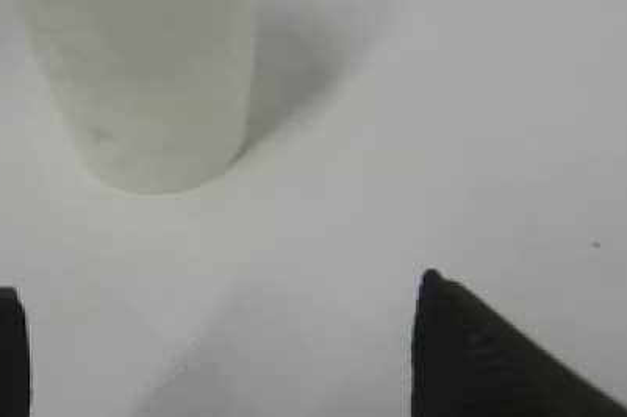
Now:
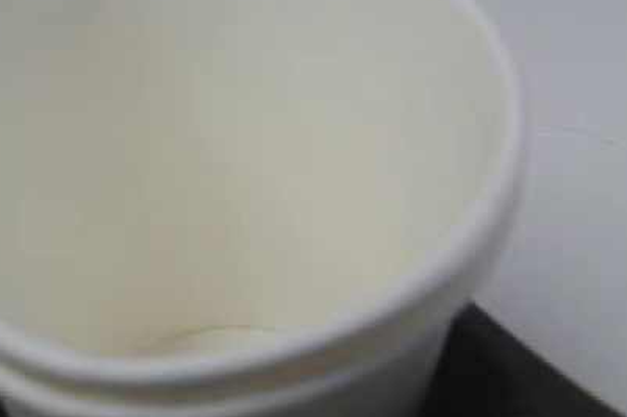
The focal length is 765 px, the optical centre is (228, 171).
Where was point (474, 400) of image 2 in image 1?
on the gripper
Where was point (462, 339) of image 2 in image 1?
on the gripper
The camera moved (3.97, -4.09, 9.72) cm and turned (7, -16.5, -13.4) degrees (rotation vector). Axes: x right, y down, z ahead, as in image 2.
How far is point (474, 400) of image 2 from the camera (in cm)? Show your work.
Match in image 1: it moves with the camera, so can't triangulate
Depth by eye ~ 9.3 cm
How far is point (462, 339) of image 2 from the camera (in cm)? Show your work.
Match in image 1: it moves with the camera, so can't triangulate
Depth by eye ~ 9.9 cm
